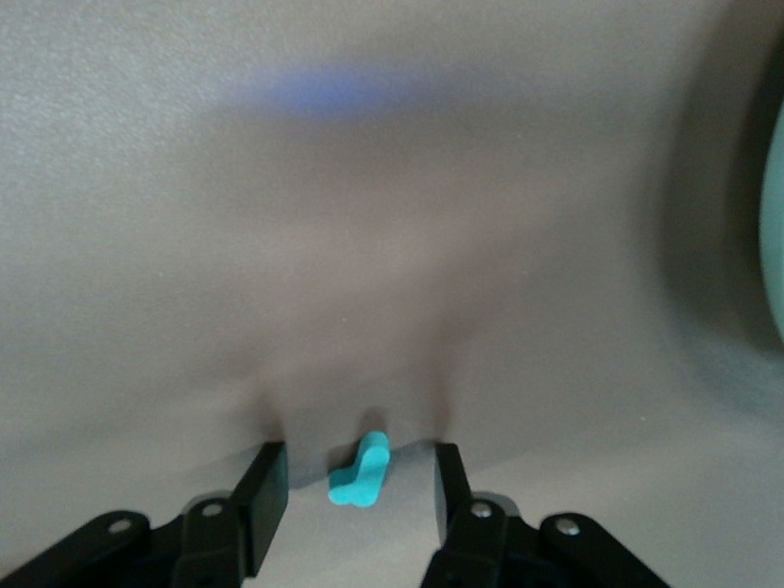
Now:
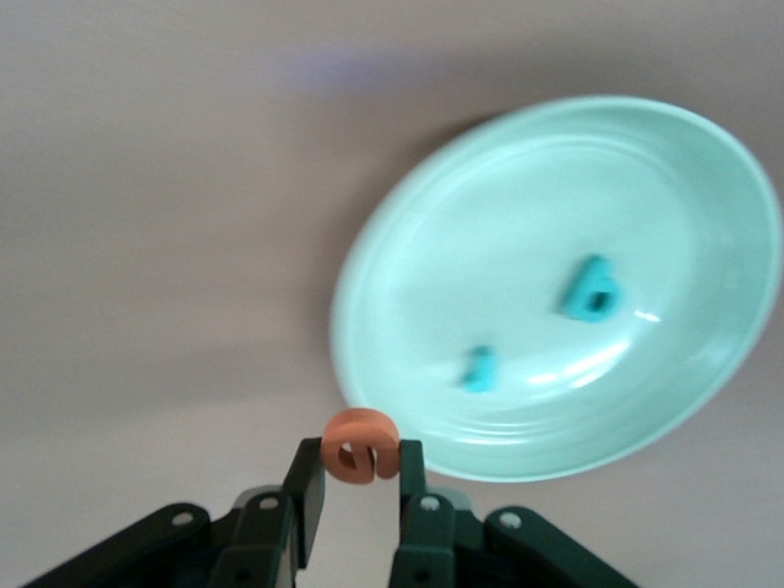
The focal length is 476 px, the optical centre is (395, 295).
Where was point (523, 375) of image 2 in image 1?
out of view
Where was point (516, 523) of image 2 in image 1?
on the gripper
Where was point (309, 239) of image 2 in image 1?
[647, 82]
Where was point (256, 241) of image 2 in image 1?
[562, 106]
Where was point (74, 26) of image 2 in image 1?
out of view
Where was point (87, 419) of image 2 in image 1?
[305, 485]
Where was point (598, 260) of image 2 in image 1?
out of view
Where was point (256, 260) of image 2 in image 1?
[562, 142]
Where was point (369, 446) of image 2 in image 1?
moved
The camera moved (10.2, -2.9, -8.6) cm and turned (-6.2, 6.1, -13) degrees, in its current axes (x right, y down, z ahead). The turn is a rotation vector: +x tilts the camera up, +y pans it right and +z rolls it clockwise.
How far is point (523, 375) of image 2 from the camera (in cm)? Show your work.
Match in image 1: out of view, so can't triangulate
Estimated depth ~ 25.3 cm
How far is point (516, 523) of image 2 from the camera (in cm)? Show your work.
Match in image 1: it moves with the camera, so can't triangulate
Estimated depth ~ 10.7 cm
